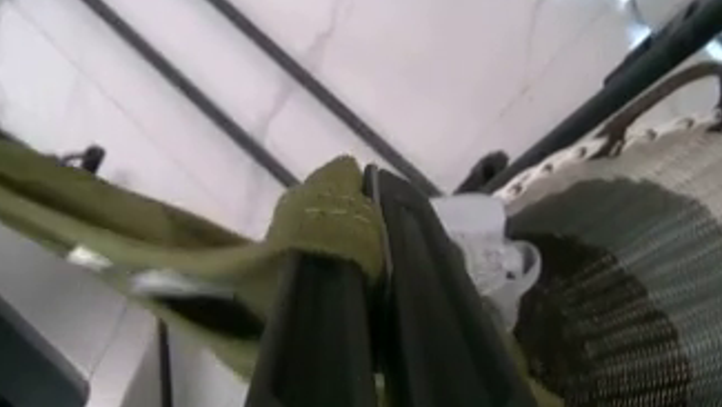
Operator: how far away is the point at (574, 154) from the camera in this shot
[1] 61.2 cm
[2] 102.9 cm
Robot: [1]
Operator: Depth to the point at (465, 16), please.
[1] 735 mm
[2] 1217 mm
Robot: [2]
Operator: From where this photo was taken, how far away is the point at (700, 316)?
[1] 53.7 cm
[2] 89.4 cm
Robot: [2]
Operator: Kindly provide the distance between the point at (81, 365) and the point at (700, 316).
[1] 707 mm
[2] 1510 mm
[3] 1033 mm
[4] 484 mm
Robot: [1]
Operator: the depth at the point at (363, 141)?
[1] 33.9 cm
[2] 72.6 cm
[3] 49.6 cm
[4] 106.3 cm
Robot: [4]
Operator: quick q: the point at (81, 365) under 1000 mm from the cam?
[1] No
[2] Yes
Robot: [2]
